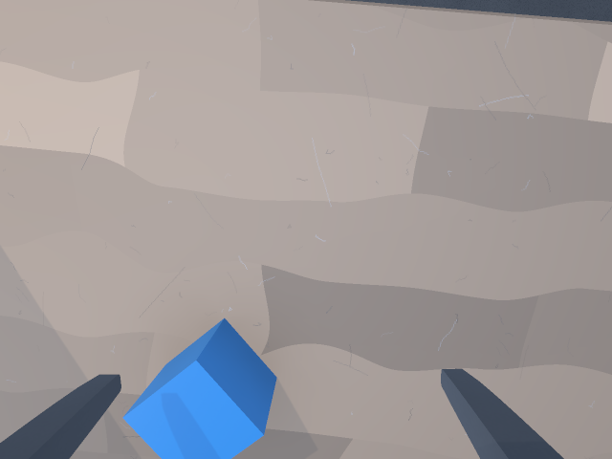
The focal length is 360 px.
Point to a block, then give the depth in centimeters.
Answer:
(206, 400), 13.7 centimeters

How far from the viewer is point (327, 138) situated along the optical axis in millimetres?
157

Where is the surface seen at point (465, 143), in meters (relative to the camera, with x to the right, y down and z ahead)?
(0.068, -0.037, 0.155)

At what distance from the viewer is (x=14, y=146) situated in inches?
6.47

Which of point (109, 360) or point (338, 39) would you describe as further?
point (109, 360)

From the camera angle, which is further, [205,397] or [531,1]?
[531,1]

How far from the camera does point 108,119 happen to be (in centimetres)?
16.0

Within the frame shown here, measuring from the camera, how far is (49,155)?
164 millimetres

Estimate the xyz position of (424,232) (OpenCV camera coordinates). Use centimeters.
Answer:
(5.3, 0.2, 16.2)

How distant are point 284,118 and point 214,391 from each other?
0.374ft

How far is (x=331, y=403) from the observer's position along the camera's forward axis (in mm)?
177

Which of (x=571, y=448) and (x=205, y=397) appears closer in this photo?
(x=205, y=397)

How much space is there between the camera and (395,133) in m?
0.155

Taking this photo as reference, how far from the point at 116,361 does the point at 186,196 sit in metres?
0.091

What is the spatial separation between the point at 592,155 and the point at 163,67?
0.186 meters

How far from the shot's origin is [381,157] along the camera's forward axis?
15.7cm

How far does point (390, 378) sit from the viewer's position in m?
0.174
